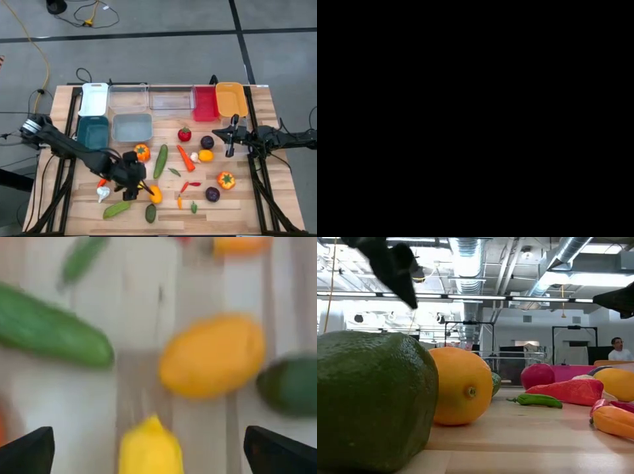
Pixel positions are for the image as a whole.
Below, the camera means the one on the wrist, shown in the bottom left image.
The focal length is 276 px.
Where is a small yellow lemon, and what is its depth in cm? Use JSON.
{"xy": [151, 466], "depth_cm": 16.7}
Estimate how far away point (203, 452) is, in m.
0.22
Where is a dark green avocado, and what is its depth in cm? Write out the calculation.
Pixel: (316, 385)
Opposite edges: (314, 353), (314, 417)
Size in the image = 417 - 353 = 64 px
Real size ~ 4.5 cm
Depth = focal length * real size / size in the image = 276 * 4.5 / 64 = 19.4 cm
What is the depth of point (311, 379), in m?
0.19
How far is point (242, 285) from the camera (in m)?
0.24
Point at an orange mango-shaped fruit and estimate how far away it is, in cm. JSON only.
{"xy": [212, 354], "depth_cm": 18.3}
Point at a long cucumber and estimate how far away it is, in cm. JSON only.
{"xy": [3, 315], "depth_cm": 19.6}
